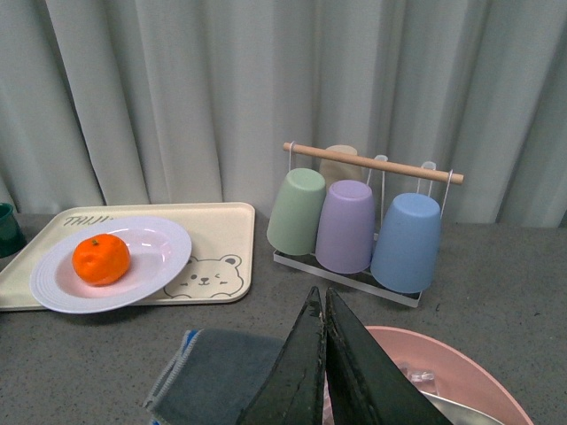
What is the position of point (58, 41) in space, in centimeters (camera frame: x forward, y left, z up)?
(50.3, 32.4, 25.3)

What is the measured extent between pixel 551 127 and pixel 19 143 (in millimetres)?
910

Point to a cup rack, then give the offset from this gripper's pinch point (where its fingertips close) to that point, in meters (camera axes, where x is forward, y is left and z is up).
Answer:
[381, 164], offset (0.366, -0.121, 0.092)

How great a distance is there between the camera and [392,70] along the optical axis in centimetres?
56.8

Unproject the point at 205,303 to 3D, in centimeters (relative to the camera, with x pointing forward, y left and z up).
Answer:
(47.2, 10.4, -11.6)

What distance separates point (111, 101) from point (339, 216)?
41.2 cm

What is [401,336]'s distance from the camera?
30.3 centimetres

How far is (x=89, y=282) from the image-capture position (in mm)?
484

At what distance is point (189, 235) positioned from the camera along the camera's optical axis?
559 mm

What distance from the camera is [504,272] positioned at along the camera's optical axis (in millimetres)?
535

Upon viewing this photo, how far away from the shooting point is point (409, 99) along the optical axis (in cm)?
59.4

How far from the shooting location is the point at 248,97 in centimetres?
56.7

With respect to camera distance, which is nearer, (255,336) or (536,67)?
(255,336)

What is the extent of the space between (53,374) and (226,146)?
41.5 centimetres

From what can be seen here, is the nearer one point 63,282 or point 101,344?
point 101,344

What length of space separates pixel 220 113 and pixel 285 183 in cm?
22.7

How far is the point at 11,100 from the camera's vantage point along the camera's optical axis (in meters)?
0.56

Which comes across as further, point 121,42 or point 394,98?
point 394,98
